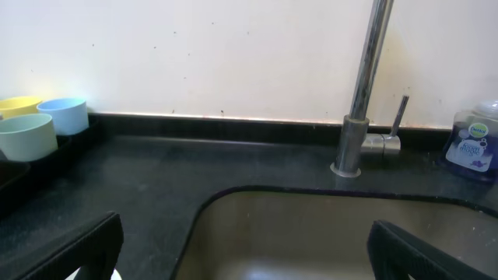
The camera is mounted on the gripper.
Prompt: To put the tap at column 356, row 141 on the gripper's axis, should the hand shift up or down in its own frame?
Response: For pointing at the tap at column 356, row 141, the required vertical shift in the tool frame is down.

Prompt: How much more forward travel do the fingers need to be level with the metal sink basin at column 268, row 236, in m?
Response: 0.142 metres from the fingertips.

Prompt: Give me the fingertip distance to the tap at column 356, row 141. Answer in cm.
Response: About 32.7 centimetres from the tap at column 356, row 141.

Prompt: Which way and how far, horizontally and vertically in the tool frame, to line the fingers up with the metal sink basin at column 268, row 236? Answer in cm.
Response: To center the metal sink basin at column 268, row 236 on the tool axis, the gripper moves 2.2 centimetres to the right and 16.9 centimetres down.

